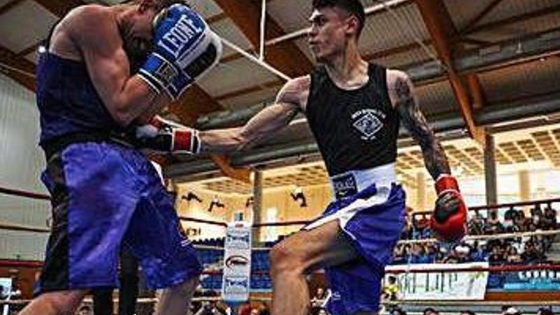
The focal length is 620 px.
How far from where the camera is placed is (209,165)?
14.6 metres

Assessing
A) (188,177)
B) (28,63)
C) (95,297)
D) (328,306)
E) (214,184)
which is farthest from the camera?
(214,184)

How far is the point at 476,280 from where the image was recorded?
8411 millimetres

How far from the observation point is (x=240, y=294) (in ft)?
17.6

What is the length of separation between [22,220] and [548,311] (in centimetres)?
1135

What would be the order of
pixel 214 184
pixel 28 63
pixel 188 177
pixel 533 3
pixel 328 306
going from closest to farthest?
pixel 328 306, pixel 533 3, pixel 28 63, pixel 188 177, pixel 214 184

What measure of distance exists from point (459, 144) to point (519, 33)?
14.6ft

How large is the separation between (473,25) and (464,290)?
4389 millimetres

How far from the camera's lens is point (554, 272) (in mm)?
8528

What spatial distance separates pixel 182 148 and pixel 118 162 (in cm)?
39

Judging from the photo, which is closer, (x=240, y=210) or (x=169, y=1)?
(x=169, y=1)

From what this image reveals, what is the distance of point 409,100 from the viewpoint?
221 centimetres

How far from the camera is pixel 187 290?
1936mm

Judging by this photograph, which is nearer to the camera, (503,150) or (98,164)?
(98,164)

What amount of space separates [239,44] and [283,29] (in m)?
0.95

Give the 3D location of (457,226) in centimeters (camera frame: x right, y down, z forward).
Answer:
(55, 21, 191)

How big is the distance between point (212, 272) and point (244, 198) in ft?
55.7

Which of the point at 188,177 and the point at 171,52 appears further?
the point at 188,177

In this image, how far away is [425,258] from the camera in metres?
9.59

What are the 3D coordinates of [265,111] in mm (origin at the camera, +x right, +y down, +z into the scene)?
(-56, -171, 2313)

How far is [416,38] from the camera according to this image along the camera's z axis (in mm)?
10431

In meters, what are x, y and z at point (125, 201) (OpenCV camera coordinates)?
(-0.41, 0.12, 1.64)

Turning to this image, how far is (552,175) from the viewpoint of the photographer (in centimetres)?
1790
